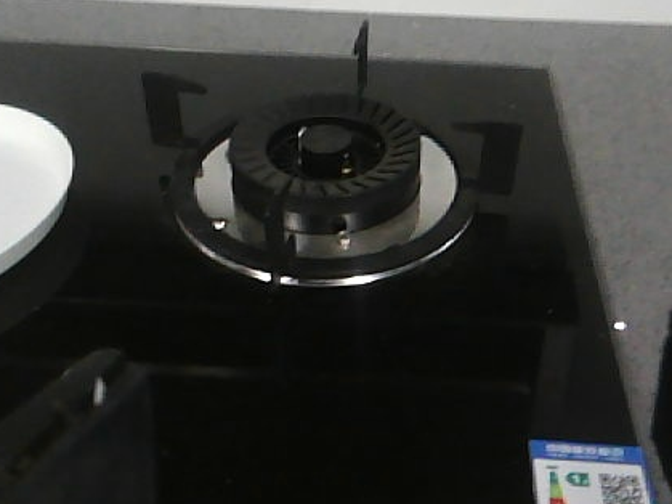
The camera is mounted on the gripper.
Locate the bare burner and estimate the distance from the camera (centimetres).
(323, 158), 44 cm

